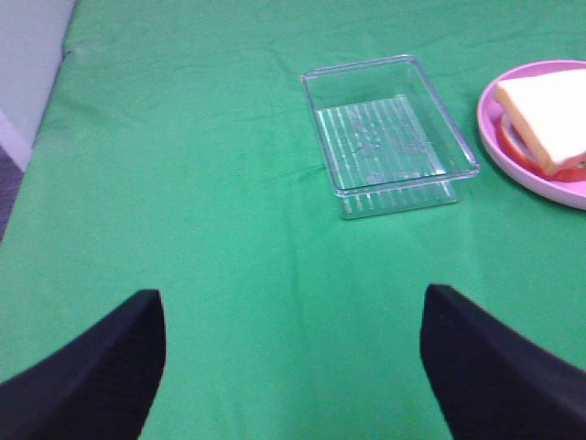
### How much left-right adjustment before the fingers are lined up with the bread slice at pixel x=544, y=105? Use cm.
25.5 cm right.

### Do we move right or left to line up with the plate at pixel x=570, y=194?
Right.

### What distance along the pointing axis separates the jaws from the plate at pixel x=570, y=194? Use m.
0.279 m.

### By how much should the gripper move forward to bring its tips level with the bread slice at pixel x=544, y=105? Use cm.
34.9 cm.

